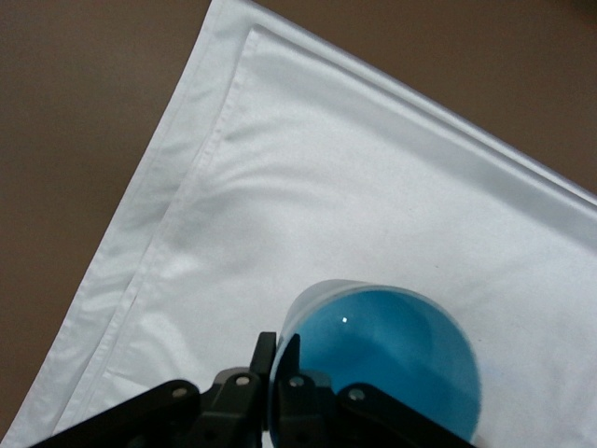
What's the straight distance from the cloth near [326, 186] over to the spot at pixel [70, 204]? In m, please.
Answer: Around 0.242 m
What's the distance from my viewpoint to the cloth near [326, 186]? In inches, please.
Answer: Around 13.0 in
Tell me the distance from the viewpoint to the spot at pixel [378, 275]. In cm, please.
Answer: Around 34.1 cm
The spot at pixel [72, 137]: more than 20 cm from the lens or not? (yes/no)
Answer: Yes
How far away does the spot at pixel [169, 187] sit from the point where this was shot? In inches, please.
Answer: Around 13.1 in
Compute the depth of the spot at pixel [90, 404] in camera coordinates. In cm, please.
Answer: Around 36.0 cm
